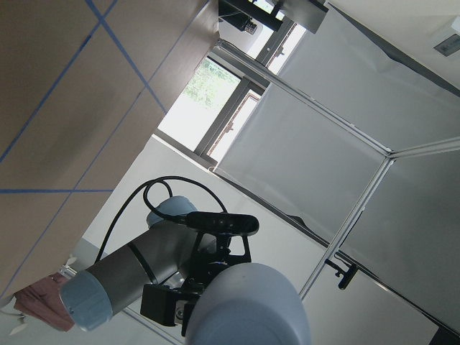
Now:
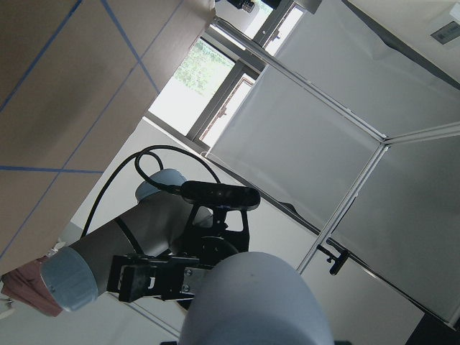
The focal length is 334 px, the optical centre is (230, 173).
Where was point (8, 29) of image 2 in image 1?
[24, 66]
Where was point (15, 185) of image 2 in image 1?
[29, 207]
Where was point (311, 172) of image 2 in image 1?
[318, 186]
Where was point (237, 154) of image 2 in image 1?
[244, 169]
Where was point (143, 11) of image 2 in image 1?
[149, 40]
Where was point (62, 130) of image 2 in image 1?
[73, 153]
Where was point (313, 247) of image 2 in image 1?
[321, 262]
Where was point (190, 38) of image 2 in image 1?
[195, 60]
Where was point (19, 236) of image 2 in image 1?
[33, 255]
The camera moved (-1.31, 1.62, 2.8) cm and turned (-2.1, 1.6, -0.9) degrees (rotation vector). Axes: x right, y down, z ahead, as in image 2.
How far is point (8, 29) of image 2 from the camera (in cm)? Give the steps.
Same point in image 1: (24, 66)
Lens distortion: small
Corrected for the turn = (24, 66) rotated by (2.1, -1.6, 0.9) degrees = (10, 47)
Parallax in y = 47 - 29 = 18 px
Pixels from centre = 47 - 173 = -126 px
Depth = (focal length * move down - pixels from centre * move ahead) / parallax = (334 * 1.62 - (-126) * 2.8) / 18 = (541.08 - (-352.8)) / 18 = 893.88 / 18 = 49.7 cm
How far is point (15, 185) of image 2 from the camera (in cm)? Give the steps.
Same point in image 1: (29, 207)
Lens distortion: small
Corrected for the turn = (29, 207) rotated by (2.1, -1.6, 0.9) degrees = (16, 192)
Parallax in y = 192 - 185 = 7 px, too small to triangulate
Estimated depth: about 78.0 cm
